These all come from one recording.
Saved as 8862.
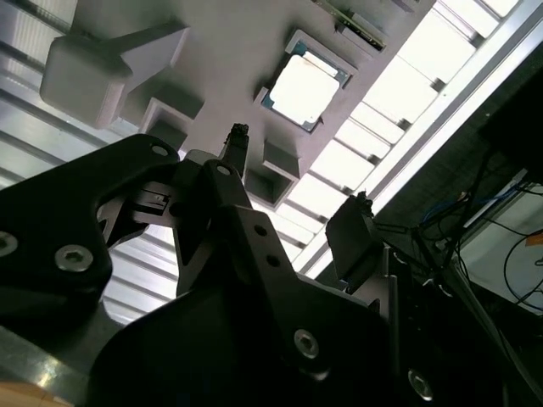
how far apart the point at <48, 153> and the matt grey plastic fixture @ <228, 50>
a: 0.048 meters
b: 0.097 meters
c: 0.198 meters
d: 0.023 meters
c: 0.198 meters
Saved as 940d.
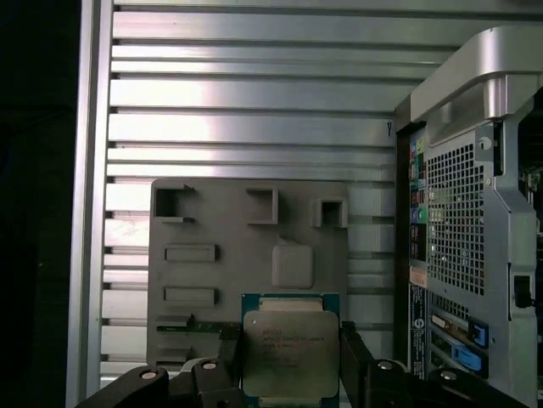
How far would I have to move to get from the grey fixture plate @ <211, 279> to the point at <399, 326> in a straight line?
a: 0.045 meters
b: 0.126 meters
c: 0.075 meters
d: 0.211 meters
d: 0.211 meters
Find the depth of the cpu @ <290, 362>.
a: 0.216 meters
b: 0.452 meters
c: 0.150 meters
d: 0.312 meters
c: 0.150 meters
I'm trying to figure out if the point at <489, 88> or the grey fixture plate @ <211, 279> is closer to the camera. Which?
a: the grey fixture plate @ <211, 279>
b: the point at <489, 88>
b: the point at <489, 88>
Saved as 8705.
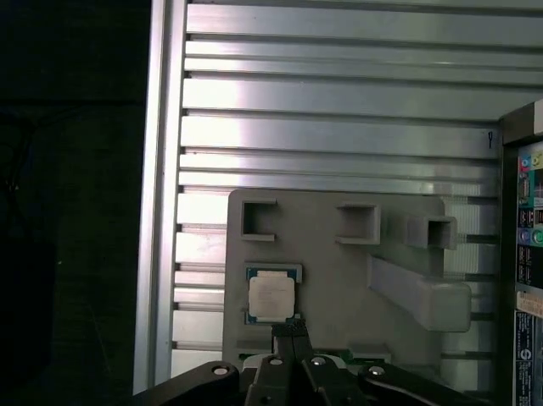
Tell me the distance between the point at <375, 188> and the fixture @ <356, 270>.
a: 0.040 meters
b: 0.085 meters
b: 0.085 meters
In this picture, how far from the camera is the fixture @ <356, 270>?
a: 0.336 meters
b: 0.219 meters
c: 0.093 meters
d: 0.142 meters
a: 0.336 meters
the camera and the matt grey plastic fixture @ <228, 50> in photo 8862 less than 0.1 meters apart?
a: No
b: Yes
a: No
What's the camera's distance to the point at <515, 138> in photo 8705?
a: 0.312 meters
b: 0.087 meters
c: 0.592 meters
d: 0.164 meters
a: 0.312 meters
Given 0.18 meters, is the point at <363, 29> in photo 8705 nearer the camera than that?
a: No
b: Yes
a: No
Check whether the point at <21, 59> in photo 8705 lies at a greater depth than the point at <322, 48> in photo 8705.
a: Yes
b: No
a: Yes
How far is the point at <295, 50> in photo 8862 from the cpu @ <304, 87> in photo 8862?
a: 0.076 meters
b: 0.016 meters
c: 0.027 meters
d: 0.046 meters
c: 0.027 meters
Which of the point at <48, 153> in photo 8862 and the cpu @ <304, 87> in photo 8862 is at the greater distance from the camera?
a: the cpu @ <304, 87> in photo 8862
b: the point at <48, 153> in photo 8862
b: the point at <48, 153> in photo 8862
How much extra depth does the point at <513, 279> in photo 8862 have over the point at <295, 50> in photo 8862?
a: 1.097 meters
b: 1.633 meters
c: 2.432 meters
a: 1.097 meters
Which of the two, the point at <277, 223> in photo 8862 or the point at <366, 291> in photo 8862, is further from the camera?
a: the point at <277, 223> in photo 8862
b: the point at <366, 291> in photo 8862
a: the point at <277, 223> in photo 8862
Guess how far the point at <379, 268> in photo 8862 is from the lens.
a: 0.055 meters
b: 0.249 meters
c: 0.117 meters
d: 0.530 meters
c: 0.117 meters
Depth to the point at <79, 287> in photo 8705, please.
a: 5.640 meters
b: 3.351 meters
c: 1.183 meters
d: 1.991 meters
c: 1.183 meters
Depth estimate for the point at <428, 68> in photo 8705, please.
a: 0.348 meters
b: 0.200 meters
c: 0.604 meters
a: 0.348 meters
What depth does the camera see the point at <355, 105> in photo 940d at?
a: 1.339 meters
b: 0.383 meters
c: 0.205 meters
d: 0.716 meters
b: 0.383 meters
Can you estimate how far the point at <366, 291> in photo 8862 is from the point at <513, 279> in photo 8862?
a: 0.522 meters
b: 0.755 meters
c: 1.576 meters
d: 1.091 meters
c: 1.576 meters
